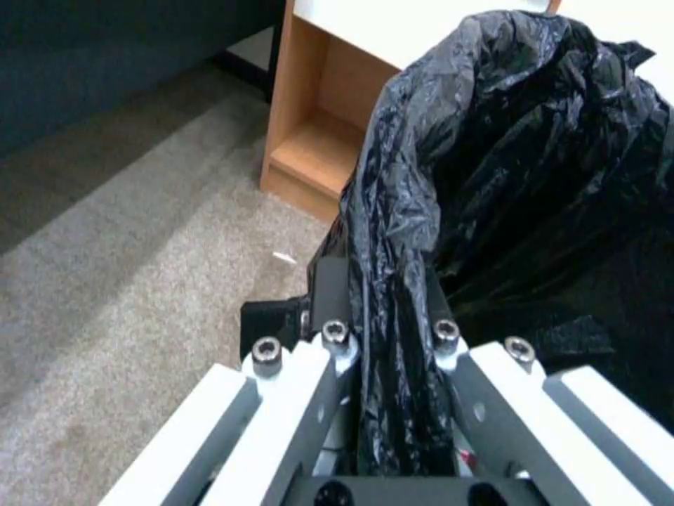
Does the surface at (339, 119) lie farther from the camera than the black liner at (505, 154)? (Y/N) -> Y
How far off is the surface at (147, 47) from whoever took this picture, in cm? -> around 45.5 cm
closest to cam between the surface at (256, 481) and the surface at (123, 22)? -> the surface at (256, 481)
